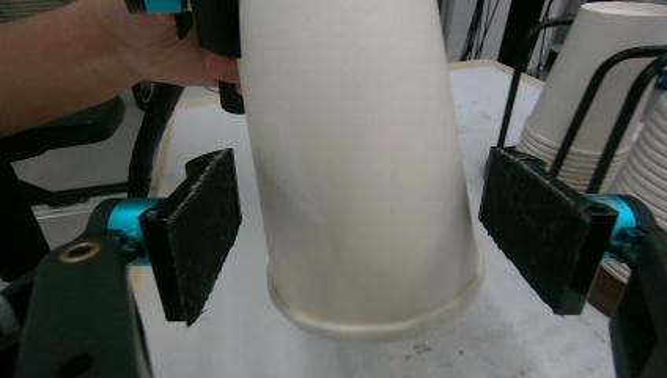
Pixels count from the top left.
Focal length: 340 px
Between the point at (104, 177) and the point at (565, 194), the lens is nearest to the point at (565, 194).
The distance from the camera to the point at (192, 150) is 37.6 cm.
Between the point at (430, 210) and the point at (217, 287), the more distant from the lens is the point at (217, 287).
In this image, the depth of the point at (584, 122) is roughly 23.7 cm.
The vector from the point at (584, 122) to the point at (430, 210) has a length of 21.5 cm.
